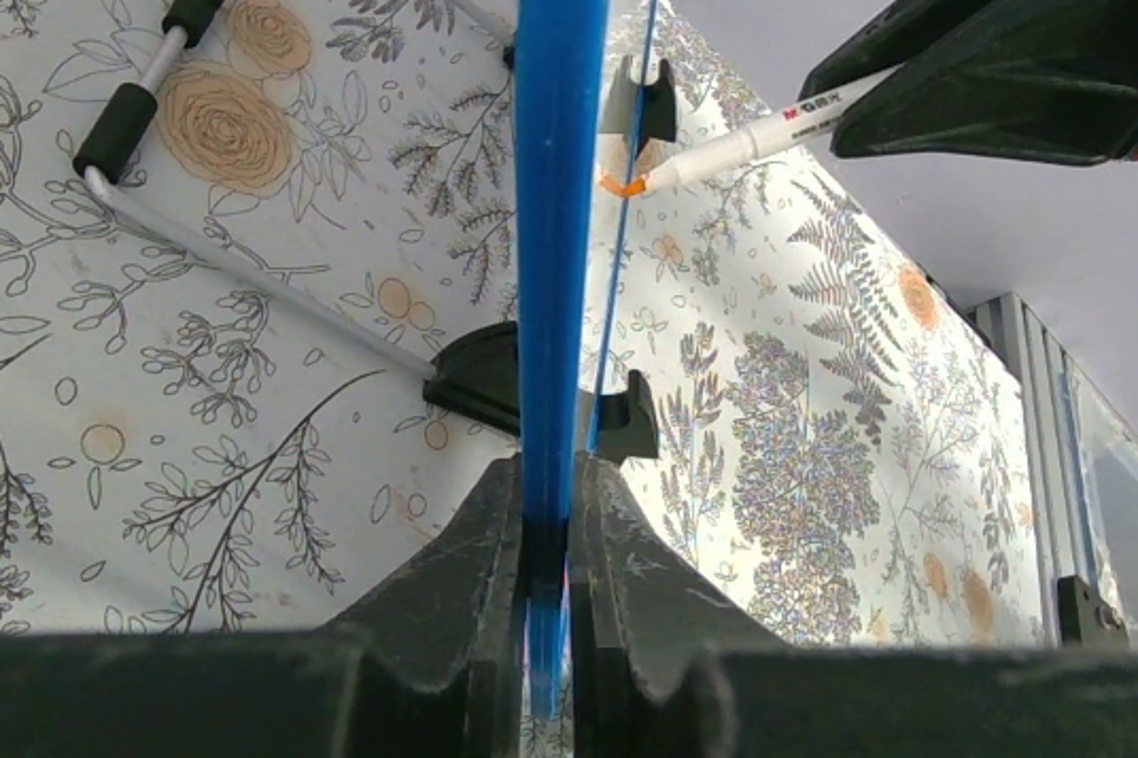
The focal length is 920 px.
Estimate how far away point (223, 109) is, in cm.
24.7
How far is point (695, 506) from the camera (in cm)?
32.9
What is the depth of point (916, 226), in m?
0.620
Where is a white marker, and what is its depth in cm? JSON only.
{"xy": [807, 119], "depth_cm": 22.5}
